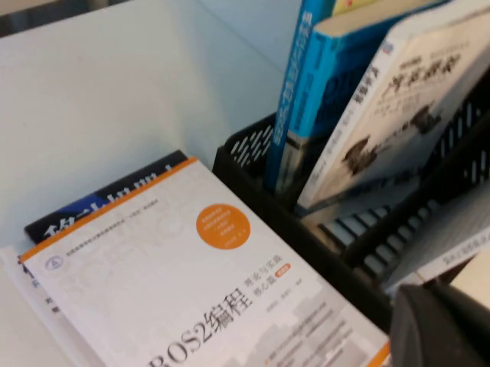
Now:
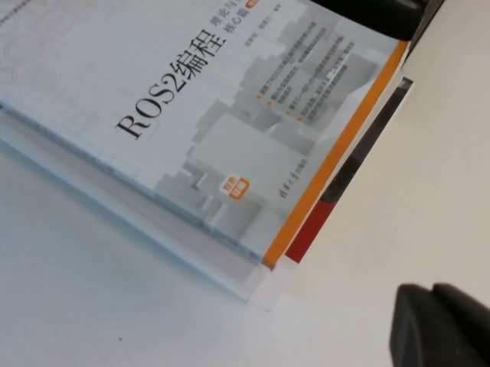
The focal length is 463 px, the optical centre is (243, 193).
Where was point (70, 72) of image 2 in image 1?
[125, 303]
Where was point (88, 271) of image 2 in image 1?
out of view
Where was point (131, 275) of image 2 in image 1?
out of view
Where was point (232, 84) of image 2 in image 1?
[248, 345]
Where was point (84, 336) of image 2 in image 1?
out of view
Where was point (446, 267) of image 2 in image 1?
out of view
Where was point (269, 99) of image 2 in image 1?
[274, 366]
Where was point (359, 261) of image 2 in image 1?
out of view
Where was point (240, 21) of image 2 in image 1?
[267, 287]
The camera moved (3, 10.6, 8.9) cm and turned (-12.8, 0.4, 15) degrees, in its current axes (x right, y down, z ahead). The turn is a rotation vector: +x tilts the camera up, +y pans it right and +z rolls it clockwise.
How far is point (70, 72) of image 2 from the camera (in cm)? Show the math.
Match in image 1: (125, 303)
Lens distortion: small
Corrected for the turn = (125, 303) rotated by (12.8, -0.4, -15) degrees = (144, 225)
Parallax in y = 225 − 72 = 153 px
Pixels from centre = 225 − 193 = 32 px
Depth = (focal length × move down − pixels from centre × move ahead) ÷ parallax = (463 × 10.6 − 32 × 8.9) ÷ 153 = (4907.8 − 284.8) ÷ 153 = 4623 ÷ 153 = 30.2 cm
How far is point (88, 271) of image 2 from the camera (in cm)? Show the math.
Match in image 1: out of view, so can't triangulate
Estimated depth ≈ 31.4 cm
